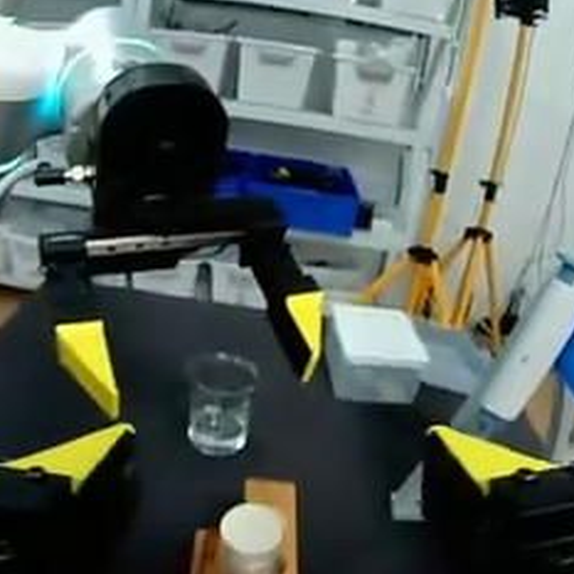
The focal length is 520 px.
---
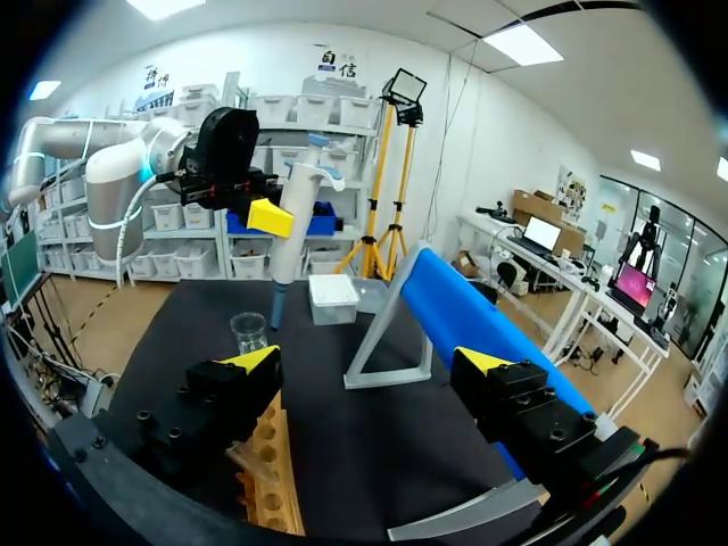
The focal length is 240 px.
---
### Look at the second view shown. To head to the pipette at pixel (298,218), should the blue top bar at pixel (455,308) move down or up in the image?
up

